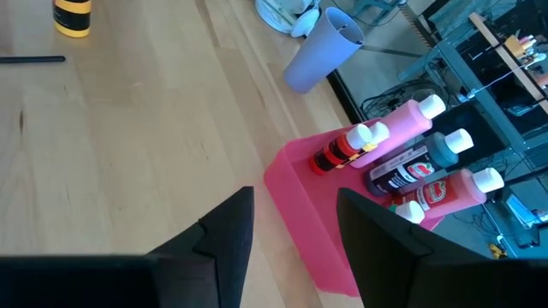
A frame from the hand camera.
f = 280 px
Q1. What is the forward (approach-axis) distance from the jaw tips to the lilac cup at x=321, y=50?
[A] 24.3 inches [B] 14.0 inches [C] 8.1 inches [D] 4.7 inches
A1. [B]

Q2. For alignment with the lilac cup at x=321, y=50, what lateral step should the arm take?
[A] 2.5 inches right [B] 2.5 inches left
A2. [A]

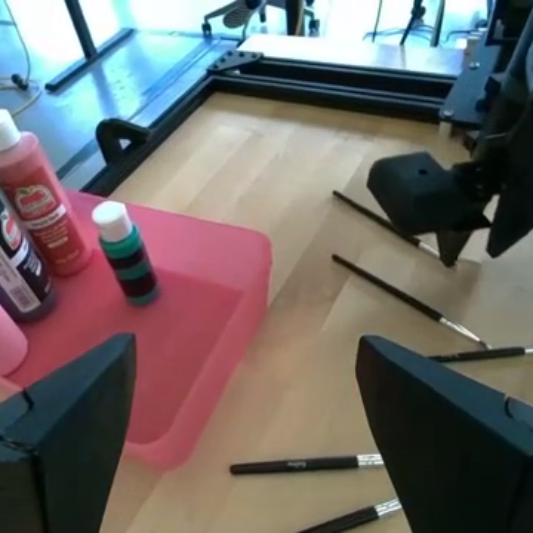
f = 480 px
Q3. What is the forward (approach-axis) distance from the jaw tips to the pink tray at x=205, y=302?
[A] 21.2 inches [B] 71.5 inches [C] 39.0 inches [D] 11.6 inches
A3. [D]

Q4. For alignment with the pink tray at x=205, y=302, what lateral step should the arm take?
A4. 0.3 inches left.

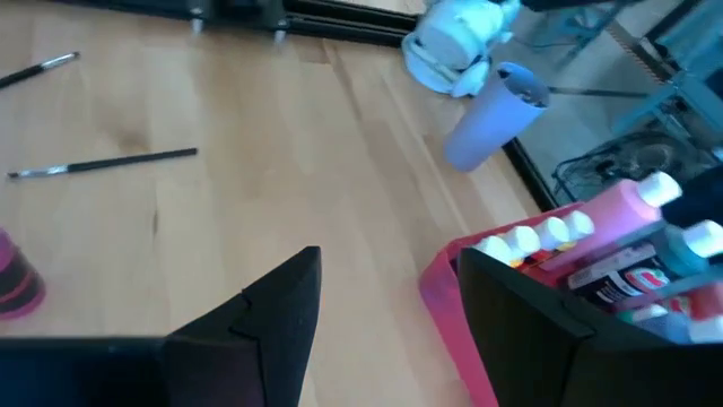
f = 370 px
Q5. What is the forward (approach-axis) distance from the jaw tips to the lilac cup at x=491, y=107?
[A] 8.8 inches [B] 13.3 inches
A5. [B]

Q6. For alignment with the lilac cup at x=491, y=107, what lateral step should the arm take?
[A] 5.6 inches right [B] 5.6 inches left
A6. [A]

